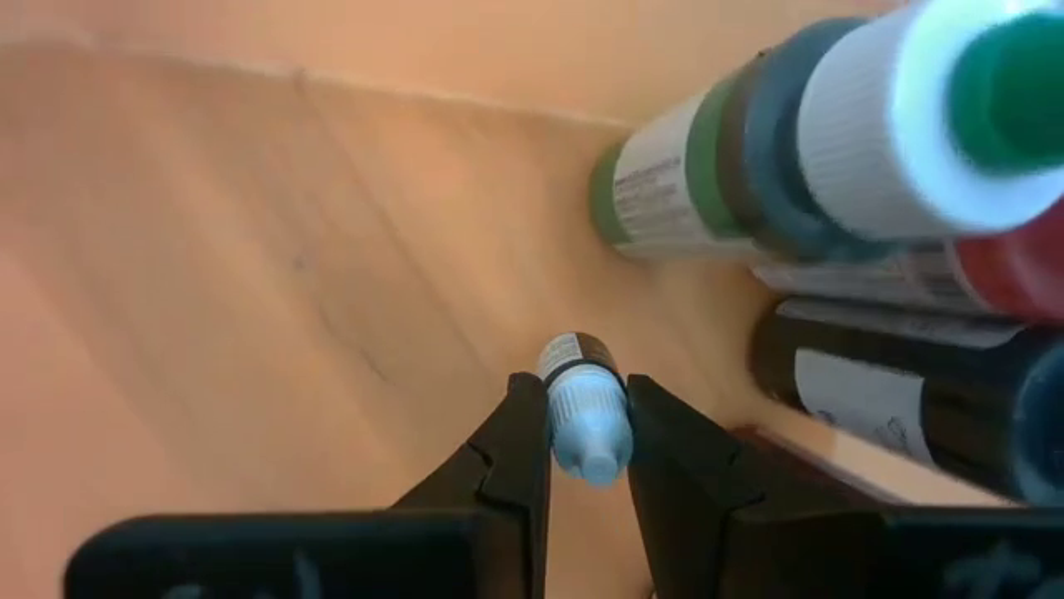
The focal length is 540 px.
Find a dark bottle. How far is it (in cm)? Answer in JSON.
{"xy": [940, 385], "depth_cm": 9.9}
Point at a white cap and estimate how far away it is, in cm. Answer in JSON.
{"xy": [900, 188], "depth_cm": 6.0}
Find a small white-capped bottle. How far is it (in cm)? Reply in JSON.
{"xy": [577, 368], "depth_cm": 10.4}
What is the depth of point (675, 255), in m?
0.120
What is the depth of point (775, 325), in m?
0.151
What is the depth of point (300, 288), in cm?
13.4
